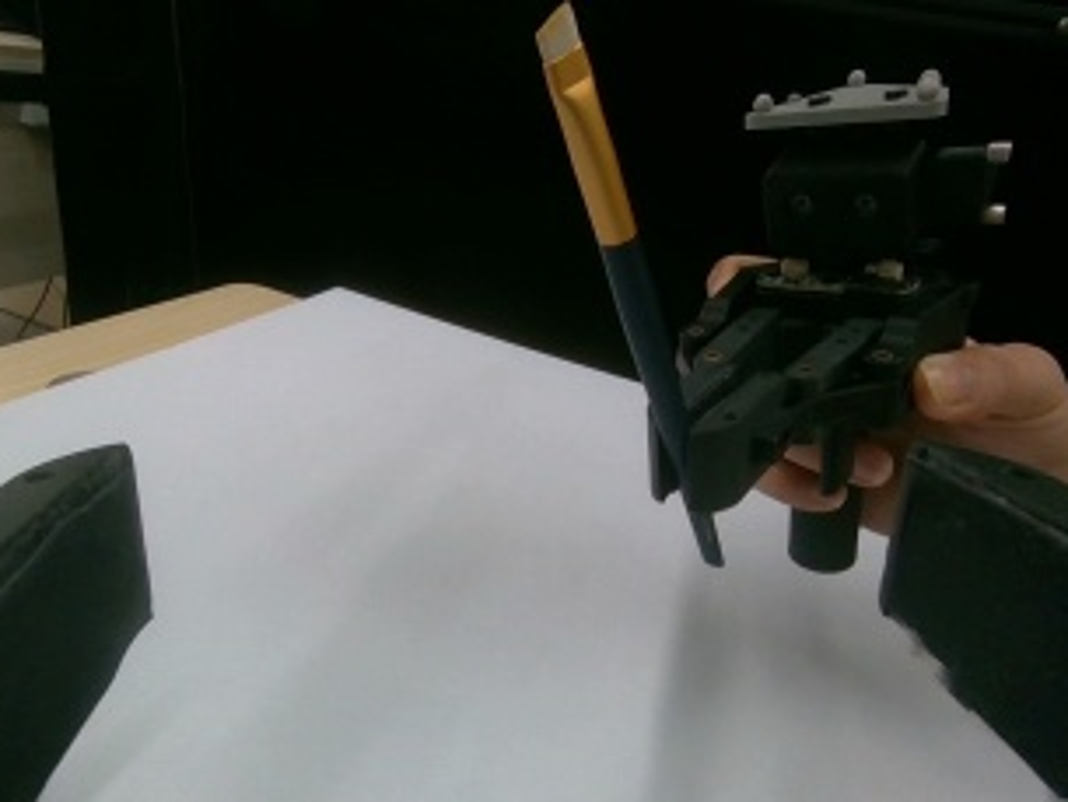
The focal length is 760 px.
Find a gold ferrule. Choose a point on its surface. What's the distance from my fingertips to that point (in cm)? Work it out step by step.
Where the fingertips would meet: pixel (503, 470), depth ≈ 11.4 cm
Gold ferrule: pixel (569, 71), depth ≈ 12.6 cm
Ahead = object depth - fingertip depth = 12.6 - 11.4 = 1.2 cm
Right of the fingertips ≈ 1.2 cm
Down from the fingertips ≈ -6.5 cm
Total distance = sqrt(ahead^2 + right^2 + down^2) = sqrt(1.2^2 + 1.2^2 + (-6.5)^2) = 6.7 cm
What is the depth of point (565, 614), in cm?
32.2
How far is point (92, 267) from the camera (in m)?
1.394
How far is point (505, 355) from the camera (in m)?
0.588
